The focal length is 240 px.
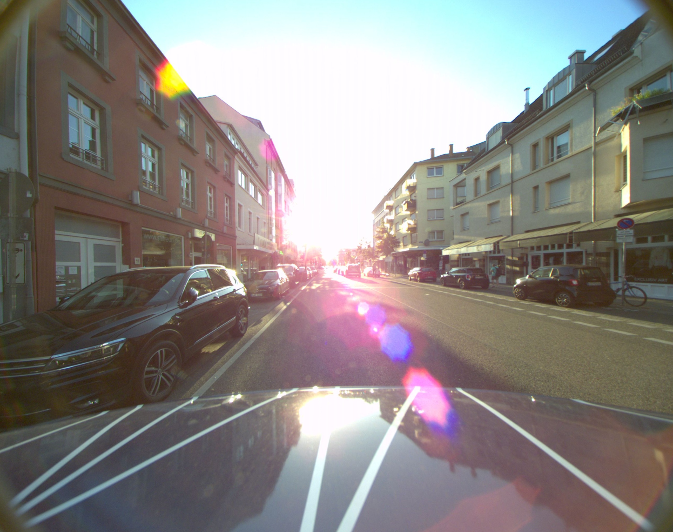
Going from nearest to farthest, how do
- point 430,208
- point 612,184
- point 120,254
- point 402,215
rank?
point 120,254 < point 612,184 < point 430,208 < point 402,215

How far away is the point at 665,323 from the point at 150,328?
1211 cm

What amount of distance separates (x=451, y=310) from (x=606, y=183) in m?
10.8

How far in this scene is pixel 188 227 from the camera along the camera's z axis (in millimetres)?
11239

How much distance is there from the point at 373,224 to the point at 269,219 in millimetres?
43440

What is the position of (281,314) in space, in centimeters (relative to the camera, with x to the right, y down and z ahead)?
(-203, 163, 844)

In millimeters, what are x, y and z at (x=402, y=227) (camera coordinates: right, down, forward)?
(11279, -7080, 41067)

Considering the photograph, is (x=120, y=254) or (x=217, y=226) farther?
(x=217, y=226)

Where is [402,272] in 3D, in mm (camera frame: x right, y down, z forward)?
(11433, 665, 42047)

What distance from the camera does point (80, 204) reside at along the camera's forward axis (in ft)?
20.8

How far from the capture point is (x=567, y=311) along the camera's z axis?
8578mm

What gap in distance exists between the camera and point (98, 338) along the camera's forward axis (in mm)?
2397

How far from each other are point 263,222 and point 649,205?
25.5 metres

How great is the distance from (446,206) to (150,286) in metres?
36.1

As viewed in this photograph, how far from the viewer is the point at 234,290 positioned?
560 cm

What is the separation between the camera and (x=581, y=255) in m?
13.0

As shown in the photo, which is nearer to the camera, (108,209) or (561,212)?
(108,209)

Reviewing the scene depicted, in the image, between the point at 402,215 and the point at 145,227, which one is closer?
the point at 145,227

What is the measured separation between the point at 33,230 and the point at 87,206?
1.50 m

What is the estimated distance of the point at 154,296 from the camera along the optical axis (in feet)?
14.1

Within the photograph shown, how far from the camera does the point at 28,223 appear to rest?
5.25 meters

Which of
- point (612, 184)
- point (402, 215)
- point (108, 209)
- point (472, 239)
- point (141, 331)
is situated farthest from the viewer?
point (402, 215)

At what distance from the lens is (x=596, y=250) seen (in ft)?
38.3
